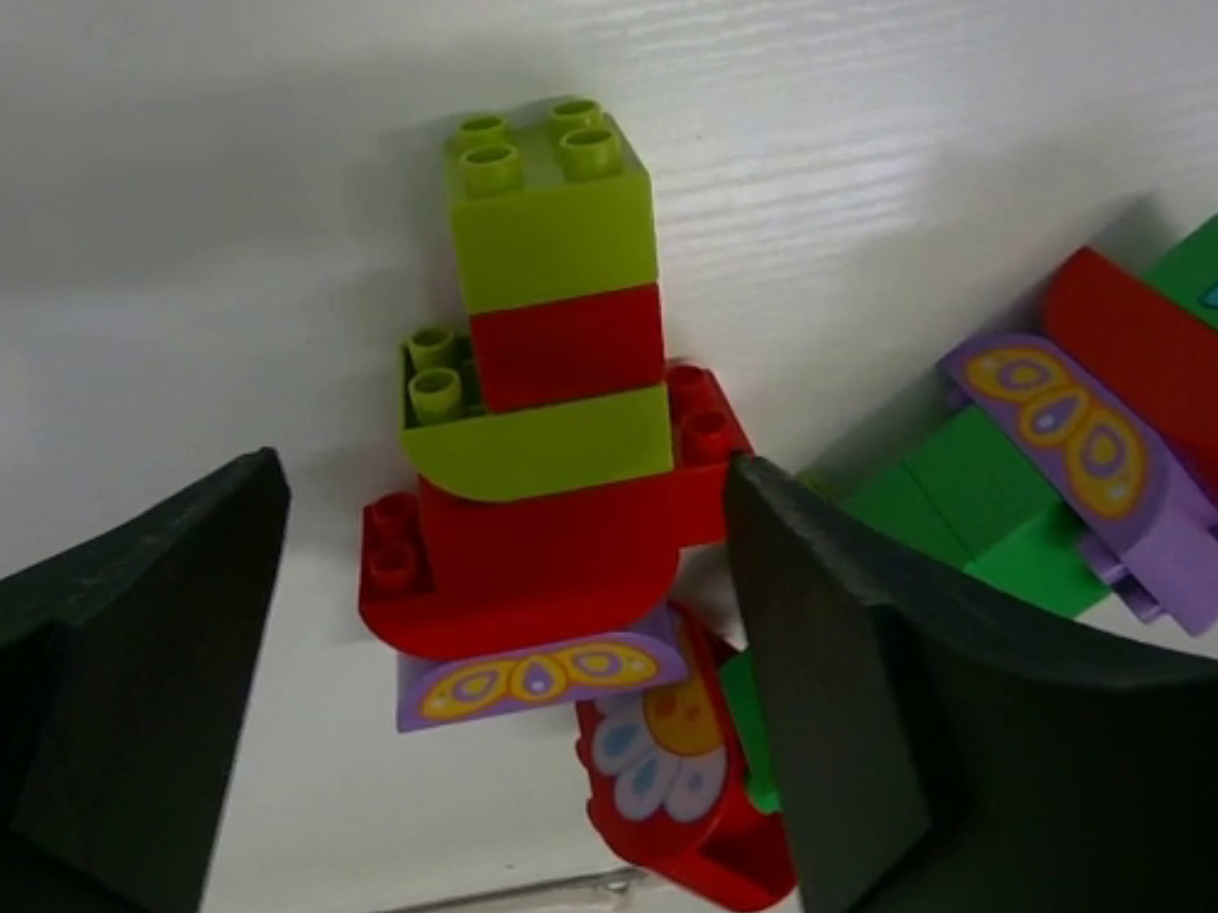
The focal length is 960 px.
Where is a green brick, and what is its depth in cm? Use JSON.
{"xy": [552, 196], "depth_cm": 14.5}
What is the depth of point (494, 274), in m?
0.150
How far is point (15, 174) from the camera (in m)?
0.163
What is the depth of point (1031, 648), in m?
0.070
